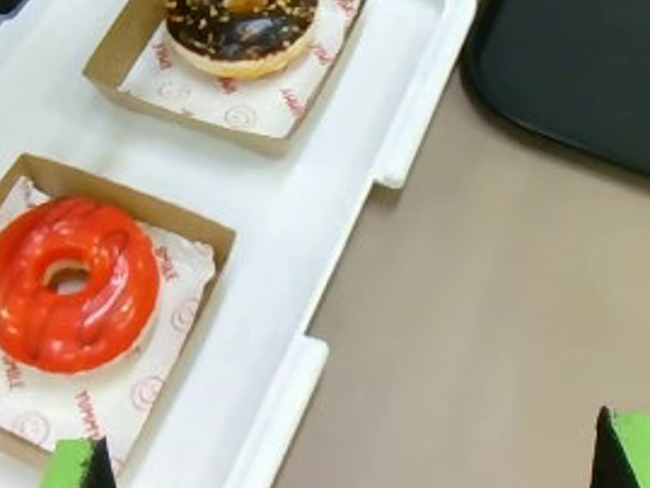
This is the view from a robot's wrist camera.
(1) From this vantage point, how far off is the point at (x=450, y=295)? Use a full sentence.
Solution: The distance between the lens and the point at (x=450, y=295) is 45.8 centimetres.
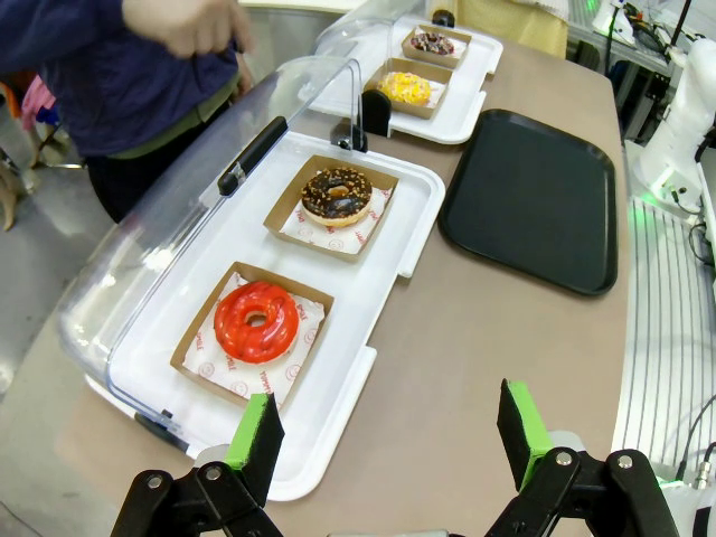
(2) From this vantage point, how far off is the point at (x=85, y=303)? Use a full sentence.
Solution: The distance between the lens and the point at (x=85, y=303) is 25.9 centimetres.
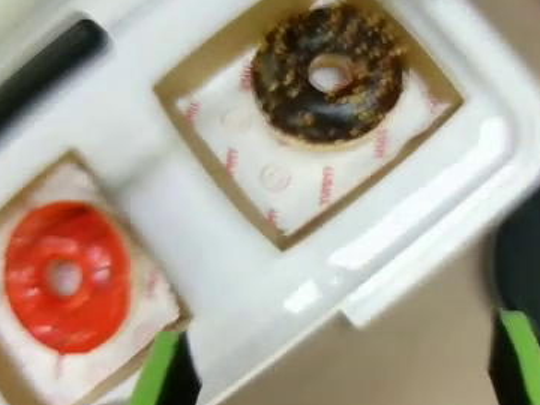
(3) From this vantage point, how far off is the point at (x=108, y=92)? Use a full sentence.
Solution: The distance between the lens and the point at (x=108, y=92) is 35.5 centimetres.
